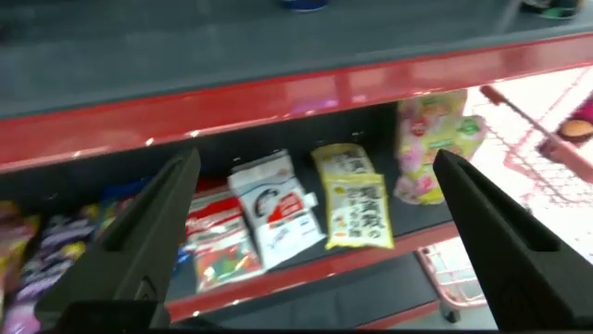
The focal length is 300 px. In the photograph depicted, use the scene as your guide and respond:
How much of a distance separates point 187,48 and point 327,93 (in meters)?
0.162

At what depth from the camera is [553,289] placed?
0.070 meters

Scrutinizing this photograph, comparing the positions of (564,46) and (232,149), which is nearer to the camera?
(564,46)

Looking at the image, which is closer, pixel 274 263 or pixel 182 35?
pixel 182 35

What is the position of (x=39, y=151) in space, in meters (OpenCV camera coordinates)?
(-0.217, -0.019, 0.255)

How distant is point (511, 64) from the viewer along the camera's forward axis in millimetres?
337

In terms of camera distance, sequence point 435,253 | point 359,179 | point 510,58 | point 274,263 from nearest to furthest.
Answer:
point 510,58, point 274,263, point 359,179, point 435,253

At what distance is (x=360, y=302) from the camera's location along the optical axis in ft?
3.068

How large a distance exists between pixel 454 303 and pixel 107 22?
1.074m

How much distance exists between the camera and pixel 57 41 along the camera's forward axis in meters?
0.351

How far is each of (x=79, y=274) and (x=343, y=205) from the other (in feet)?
2.014

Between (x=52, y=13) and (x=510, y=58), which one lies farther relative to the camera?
(x=52, y=13)

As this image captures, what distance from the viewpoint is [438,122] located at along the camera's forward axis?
60.3 cm

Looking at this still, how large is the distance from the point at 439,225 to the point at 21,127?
69.3cm

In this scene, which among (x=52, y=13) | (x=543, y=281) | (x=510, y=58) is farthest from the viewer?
(x=52, y=13)

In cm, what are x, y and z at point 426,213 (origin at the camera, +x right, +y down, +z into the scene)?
(29.1, 8.9, 68.0)

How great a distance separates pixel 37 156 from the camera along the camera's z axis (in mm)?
255

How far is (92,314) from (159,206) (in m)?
0.037

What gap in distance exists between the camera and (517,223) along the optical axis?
0.092 meters

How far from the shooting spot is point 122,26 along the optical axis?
1.243ft

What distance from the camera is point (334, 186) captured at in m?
0.703

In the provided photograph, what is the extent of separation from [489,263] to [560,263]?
0.019 m

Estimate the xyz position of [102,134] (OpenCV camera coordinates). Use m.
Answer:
(-0.168, -0.035, 0.263)
